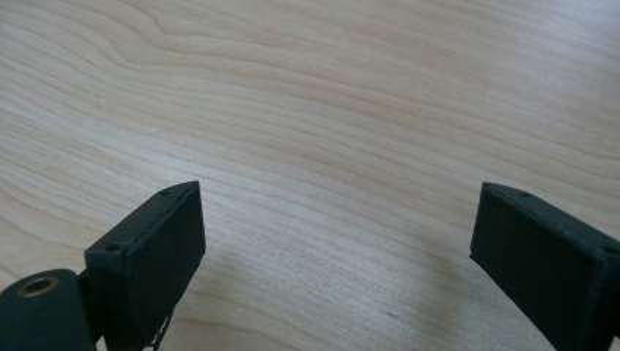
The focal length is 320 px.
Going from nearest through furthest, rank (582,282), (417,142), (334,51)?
1. (582,282)
2. (417,142)
3. (334,51)

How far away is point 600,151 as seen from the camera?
0.446 ft

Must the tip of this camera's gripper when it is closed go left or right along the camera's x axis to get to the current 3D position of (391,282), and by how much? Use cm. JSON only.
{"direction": "right", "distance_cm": 1.9}

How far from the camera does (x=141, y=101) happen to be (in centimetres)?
14.5

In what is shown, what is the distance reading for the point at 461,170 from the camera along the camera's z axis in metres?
0.130

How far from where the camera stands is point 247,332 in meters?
0.101

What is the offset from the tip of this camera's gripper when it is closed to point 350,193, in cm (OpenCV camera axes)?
(0.7, 0.1, 1.2)

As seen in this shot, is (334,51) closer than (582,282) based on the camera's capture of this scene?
No

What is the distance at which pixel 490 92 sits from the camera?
151 millimetres

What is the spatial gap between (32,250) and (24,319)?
85 mm

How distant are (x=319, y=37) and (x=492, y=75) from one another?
0.293 ft

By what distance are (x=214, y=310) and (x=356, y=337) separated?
0.047 meters

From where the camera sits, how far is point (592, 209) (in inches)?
4.83

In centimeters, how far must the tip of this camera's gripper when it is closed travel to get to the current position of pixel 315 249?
2.1

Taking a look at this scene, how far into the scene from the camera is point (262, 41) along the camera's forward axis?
0.166 meters

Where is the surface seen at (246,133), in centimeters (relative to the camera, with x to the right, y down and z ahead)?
(-2.7, -1.8, 13.7)

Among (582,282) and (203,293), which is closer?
(582,282)

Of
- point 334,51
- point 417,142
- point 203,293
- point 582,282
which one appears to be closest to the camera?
point 582,282

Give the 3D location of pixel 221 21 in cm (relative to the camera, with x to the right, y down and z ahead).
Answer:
(-4.8, -8.4, 17.3)

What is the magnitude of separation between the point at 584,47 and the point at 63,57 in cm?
26.9

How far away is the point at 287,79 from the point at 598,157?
14.1 centimetres

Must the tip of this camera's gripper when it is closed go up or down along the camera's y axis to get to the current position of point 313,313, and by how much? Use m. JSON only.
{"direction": "down", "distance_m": 0.039}

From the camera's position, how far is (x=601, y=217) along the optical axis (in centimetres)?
12.1

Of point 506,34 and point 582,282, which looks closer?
point 582,282

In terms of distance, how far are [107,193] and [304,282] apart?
0.275 ft

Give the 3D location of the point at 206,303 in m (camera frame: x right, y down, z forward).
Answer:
(-0.034, 0.042, 0.105)

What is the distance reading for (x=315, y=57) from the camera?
0.160m
